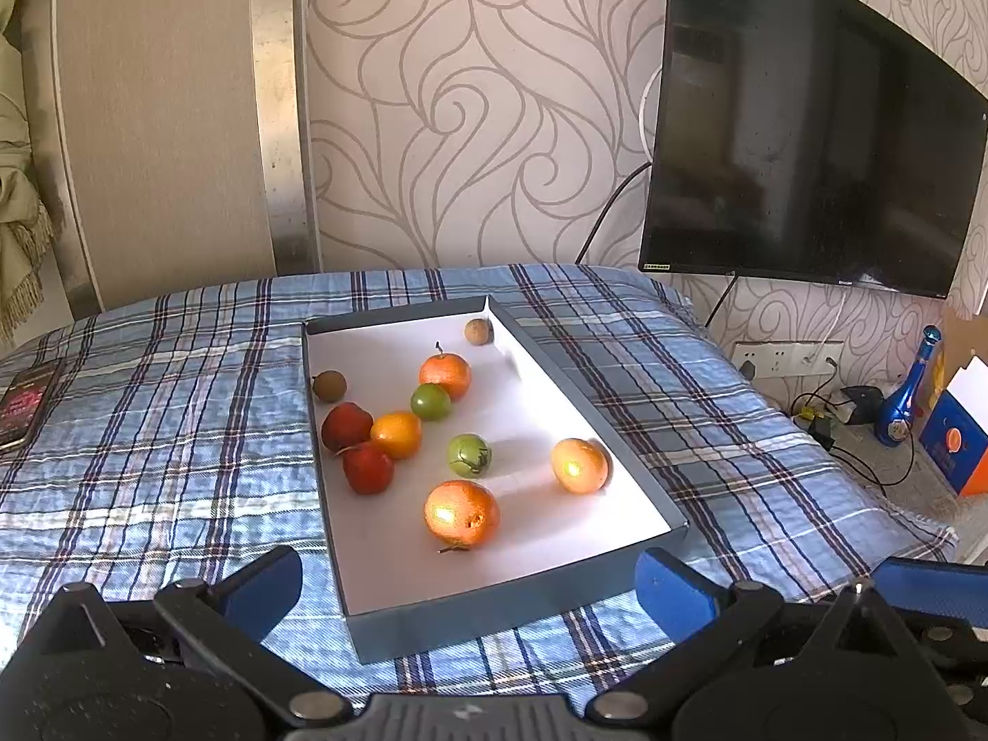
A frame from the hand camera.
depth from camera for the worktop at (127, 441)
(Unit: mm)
355 mm
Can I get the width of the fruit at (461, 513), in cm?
3.8 cm
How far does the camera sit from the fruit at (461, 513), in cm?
25.6 cm
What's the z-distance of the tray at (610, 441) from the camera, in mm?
301 mm
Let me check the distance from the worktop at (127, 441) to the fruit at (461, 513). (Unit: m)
0.295 m
